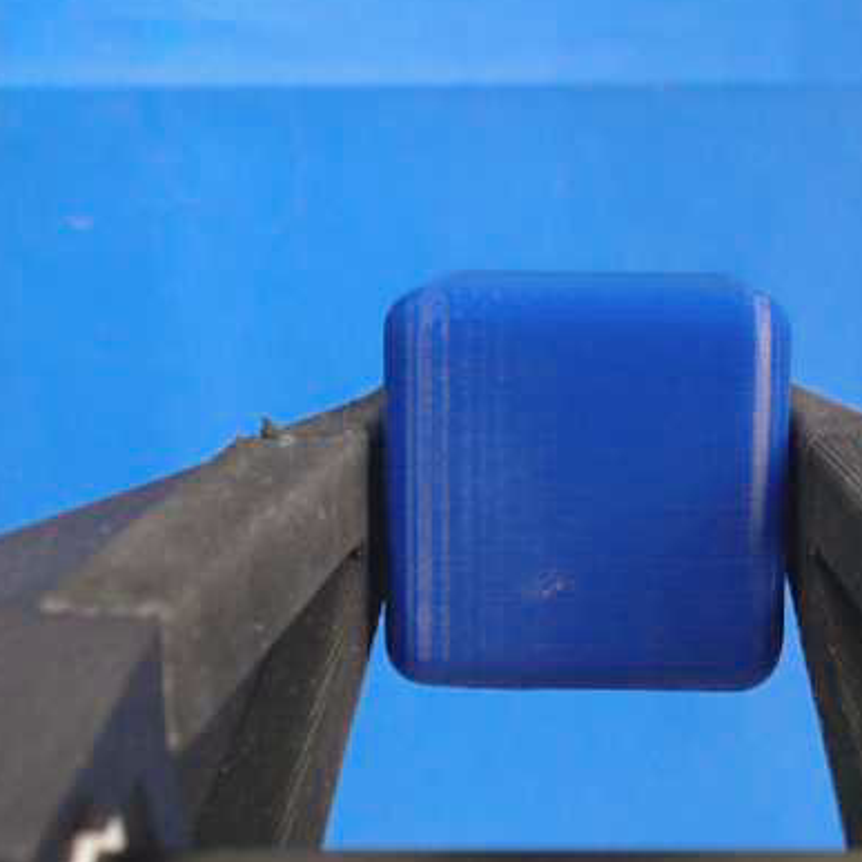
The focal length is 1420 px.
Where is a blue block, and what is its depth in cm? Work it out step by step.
Position in the image: (589, 422)
Opposite edges: (584, 687), (588, 275)
Span in the image = sqrt((588 - 584)^2 + (687 - 275)^2) = 412 px
True span ≈ 4.0 cm
Distance = focal length * true span / span in the image = 1420 * 4.0 / 412 = 13.8 cm
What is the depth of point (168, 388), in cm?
39.8
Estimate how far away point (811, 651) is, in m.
0.14
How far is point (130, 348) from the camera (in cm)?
39.8
